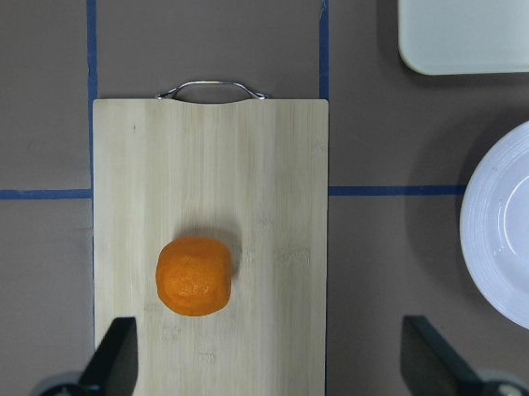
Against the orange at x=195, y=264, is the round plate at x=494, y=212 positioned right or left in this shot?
Right
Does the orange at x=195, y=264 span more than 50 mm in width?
Yes
